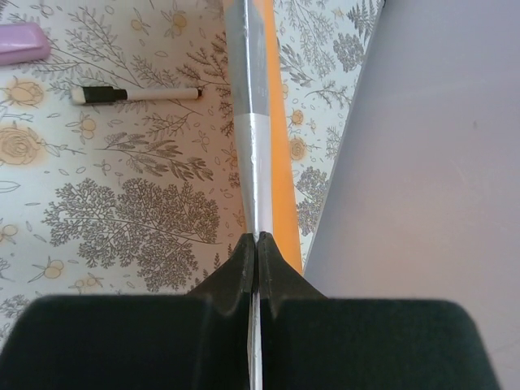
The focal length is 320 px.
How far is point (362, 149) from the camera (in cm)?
46.6
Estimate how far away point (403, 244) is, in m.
0.375
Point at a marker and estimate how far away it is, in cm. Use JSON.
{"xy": [84, 95], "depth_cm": 24.4}
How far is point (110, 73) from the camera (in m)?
0.264
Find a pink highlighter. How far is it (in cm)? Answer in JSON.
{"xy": [24, 42], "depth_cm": 21.7}
